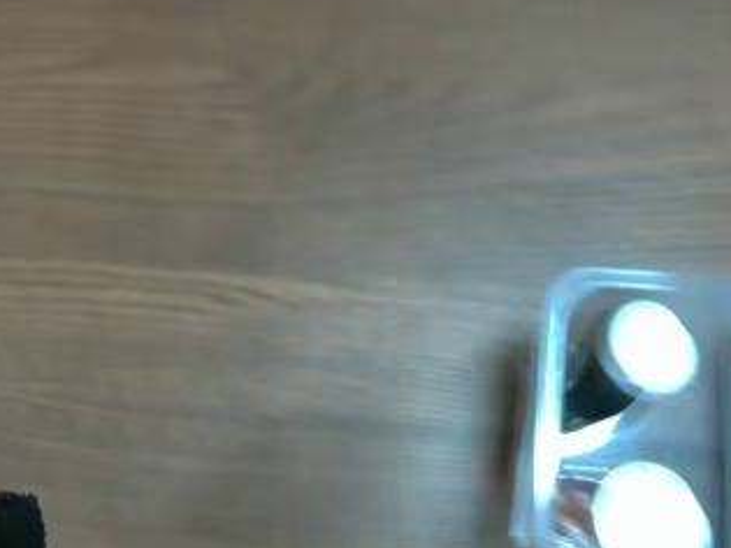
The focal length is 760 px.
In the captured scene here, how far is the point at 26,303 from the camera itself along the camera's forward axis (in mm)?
402

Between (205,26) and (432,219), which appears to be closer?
(432,219)

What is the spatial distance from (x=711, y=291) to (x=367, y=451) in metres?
0.200

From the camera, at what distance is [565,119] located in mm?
421

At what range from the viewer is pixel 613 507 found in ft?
0.774

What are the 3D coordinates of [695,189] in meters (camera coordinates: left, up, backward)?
(-0.183, 0.047, -0.409)

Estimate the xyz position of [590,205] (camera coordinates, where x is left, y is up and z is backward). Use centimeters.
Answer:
(-12.4, 3.7, -40.8)

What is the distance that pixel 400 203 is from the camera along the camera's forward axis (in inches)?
16.17

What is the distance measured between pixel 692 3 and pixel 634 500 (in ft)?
1.074

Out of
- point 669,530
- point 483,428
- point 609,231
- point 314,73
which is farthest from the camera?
point 314,73

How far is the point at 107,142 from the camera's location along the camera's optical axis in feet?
1.392

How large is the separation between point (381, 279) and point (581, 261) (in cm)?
10.8

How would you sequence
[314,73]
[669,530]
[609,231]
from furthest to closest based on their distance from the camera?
[314,73] → [609,231] → [669,530]

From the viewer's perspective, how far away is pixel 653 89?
424mm

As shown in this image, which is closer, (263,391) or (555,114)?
(263,391)

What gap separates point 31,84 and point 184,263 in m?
0.141

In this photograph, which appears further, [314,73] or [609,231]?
[314,73]

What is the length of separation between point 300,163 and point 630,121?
0.614 feet

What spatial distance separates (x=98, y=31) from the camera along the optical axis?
0.442m

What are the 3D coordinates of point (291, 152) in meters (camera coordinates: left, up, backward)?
(0.041, 0.067, -0.420)

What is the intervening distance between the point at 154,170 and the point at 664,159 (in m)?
0.283

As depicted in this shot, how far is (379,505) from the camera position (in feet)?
1.219

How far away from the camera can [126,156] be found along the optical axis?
1.383ft
